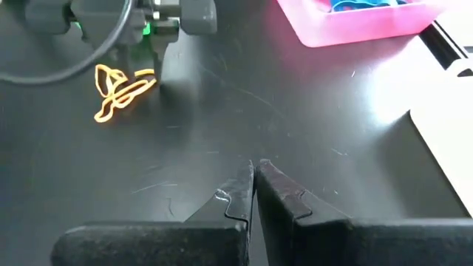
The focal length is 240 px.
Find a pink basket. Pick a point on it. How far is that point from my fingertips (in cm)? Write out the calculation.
Where the fingertips would meet: pixel (258, 172), depth ≈ 10.9 cm
Pink basket: pixel (324, 28), depth ≈ 34.7 cm
Ahead = object depth - fingertip depth = 34.7 - 10.9 = 23.8 cm
Right of the fingertips ≈ 11.8 cm
Down from the fingertips ≈ -16.8 cm
Distance = √(ahead² + right² + down²) = √(23.8² + 11.8² + (-16.8)²) = 31.4 cm
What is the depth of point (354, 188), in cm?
27.4
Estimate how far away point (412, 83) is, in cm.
36.0
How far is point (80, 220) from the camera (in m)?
0.24
